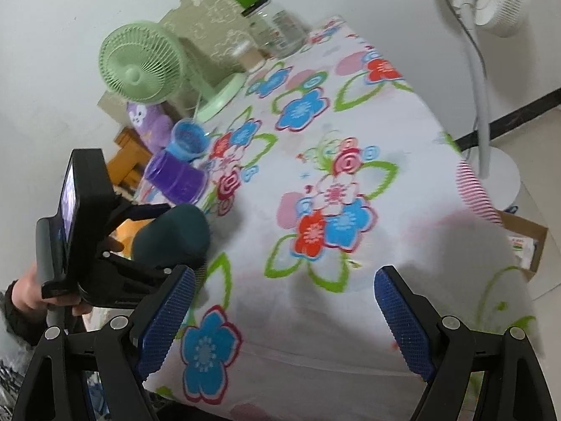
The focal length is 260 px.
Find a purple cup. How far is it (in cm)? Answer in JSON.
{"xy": [179, 182], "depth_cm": 34.2}
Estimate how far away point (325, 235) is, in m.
0.190
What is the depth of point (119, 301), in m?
0.175
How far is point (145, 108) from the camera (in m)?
0.651
